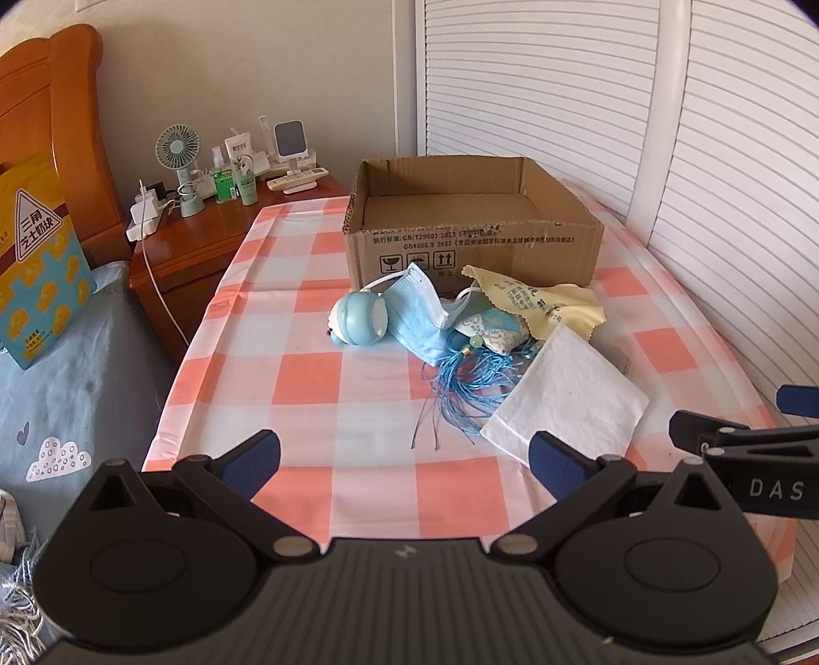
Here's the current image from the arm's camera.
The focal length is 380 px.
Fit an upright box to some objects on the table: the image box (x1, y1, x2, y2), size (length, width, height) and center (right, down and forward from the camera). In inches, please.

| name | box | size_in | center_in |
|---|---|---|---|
| blue and white ball | [329, 291, 388, 346] | [1.9, 1.1, 1.7] | [-1.7, -0.2, 12.4] |
| blue face mask | [382, 263, 479, 366] | [3.3, 1.9, 2.0] | [0.4, -0.6, 12.4] |

